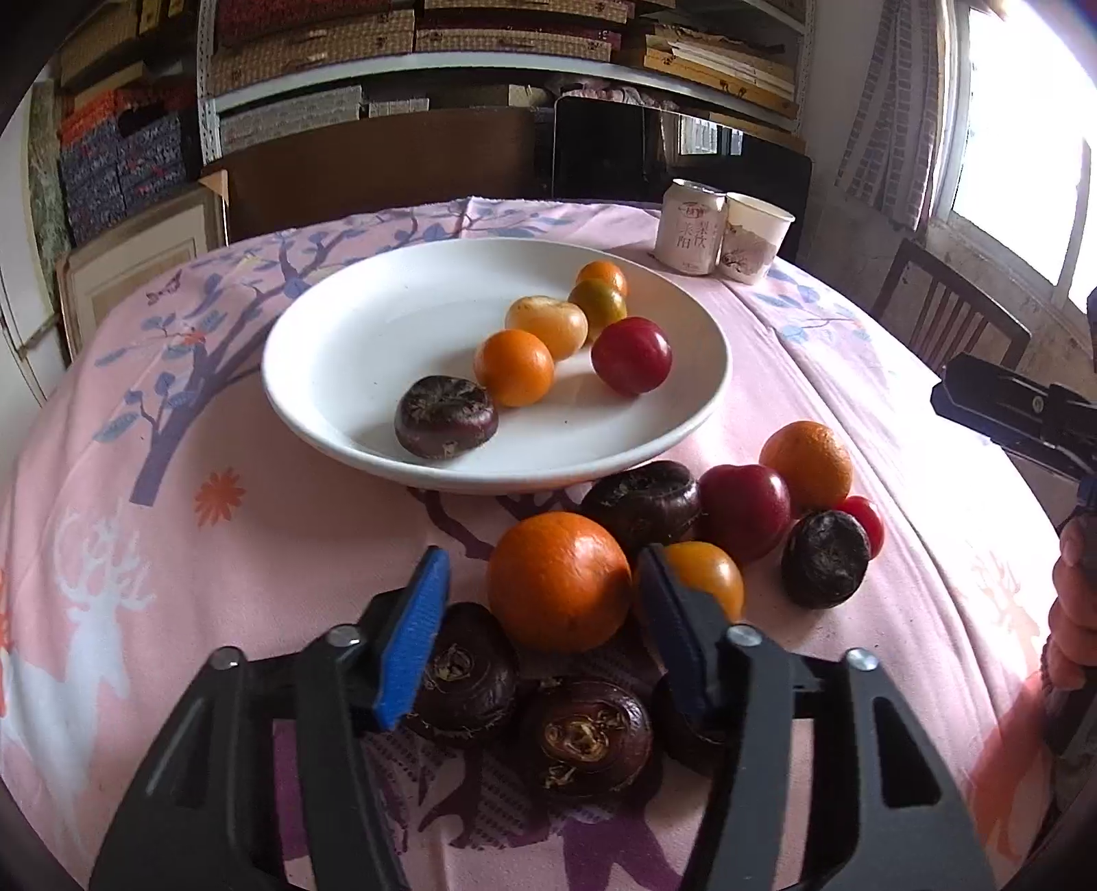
[request] Judging by the image, how wide do you think the dark brown fruit is, in mm?
[reply] Approx. 41 mm
[request] Please give distance of the drink can at x=688, y=227 from the red plum at x=630, y=356. Use mm.
[reply] Approx. 236 mm
[request] What's farther from the viewpoint: the paper cup or the white plate?
[reply] The paper cup
[request] Give me the depth of the red plum. Use mm.
[reply] Approx. 198 mm
[request] Report the depth value at the drink can. Use mm.
[reply] Approx. 338 mm
